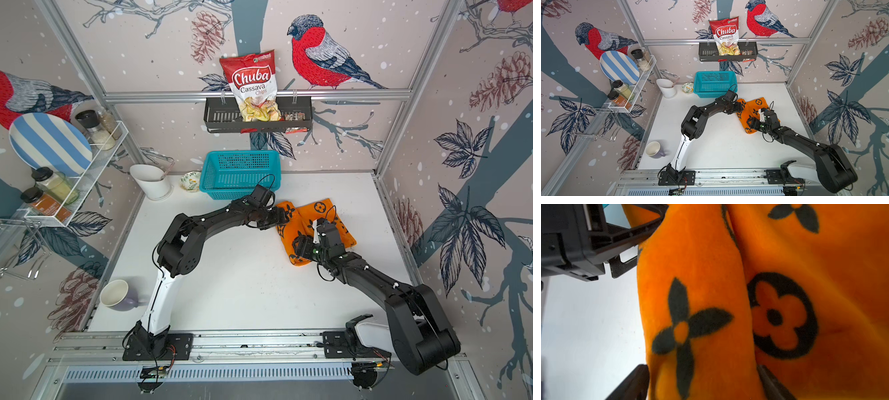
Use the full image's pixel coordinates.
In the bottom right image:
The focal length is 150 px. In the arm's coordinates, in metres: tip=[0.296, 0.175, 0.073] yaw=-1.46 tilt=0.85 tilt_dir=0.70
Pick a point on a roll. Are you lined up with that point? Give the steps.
Roll: at (693, 292)
Spot straight below the gripper: (699, 372)
Error right in the image ≈ 0.005 m (measured in the arm's xy plane; from this camera angle, the point appears left of the landing spot)
Error up in the image ≈ 0.045 m
Image right, in the arm's axes = (cos(yaw), sin(yaw)) = (cos(-1.46), sin(-1.46)) = (0.111, -0.994)
Image up, in the arm's axes = (-sin(yaw), cos(yaw)) = (0.994, 0.111)
Move = error right * image right + error up * image up = 0.005 * (0.111, -0.994) + 0.045 * (0.994, 0.111) = (0.045, 0.000) m
New position = tip + move = (0.296, 0.175) + (0.045, 0.000) = (0.341, 0.175) m
Length of the move = sqrt(0.045^2 + 0.000^2) = 0.045 m
Lined up (within 0.02 m)? 0.045 >= 0.02, so no
